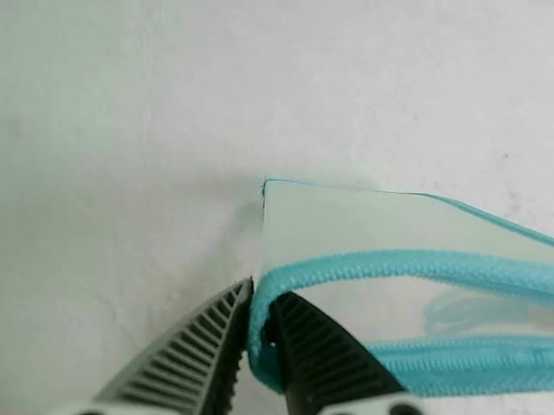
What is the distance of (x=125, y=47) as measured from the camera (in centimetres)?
29.5

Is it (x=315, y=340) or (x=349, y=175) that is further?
(x=349, y=175)

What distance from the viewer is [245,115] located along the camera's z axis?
302 millimetres

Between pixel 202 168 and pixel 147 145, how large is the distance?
0.142ft

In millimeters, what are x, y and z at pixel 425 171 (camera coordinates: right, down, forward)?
(125, -24, 314)

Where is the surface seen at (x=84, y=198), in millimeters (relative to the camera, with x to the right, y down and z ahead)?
(-134, -3, 289)

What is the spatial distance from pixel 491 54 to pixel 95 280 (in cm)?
35.7

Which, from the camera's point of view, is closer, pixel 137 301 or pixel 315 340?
pixel 315 340

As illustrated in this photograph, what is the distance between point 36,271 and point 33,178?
6.7 centimetres

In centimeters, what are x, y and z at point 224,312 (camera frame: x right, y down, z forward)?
(-1.3, 3.3, 11.6)

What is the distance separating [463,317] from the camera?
0.27 meters

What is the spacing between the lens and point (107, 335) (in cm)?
28.8

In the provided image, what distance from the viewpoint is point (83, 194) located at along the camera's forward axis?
0.29 metres

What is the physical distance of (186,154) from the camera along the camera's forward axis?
0.974ft

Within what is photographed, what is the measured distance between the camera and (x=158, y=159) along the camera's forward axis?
0.29 m

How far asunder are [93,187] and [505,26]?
353mm

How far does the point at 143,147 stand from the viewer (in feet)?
0.96

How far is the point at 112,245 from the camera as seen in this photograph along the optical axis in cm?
29.0

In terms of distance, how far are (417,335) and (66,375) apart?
249mm

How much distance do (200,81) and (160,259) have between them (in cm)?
13.8
